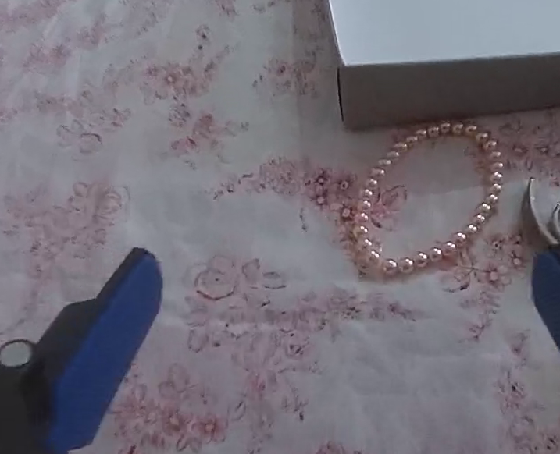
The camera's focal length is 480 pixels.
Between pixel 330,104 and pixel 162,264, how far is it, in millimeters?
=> Around 97 millimeters.
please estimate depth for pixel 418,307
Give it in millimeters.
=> About 152 millimeters.
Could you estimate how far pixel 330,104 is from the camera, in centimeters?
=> Approximately 20.1 centimeters.
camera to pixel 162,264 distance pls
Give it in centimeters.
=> 17.5 centimeters.
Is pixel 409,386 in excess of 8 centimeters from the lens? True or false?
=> true
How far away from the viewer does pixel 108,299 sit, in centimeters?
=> Approximately 9.6 centimeters.
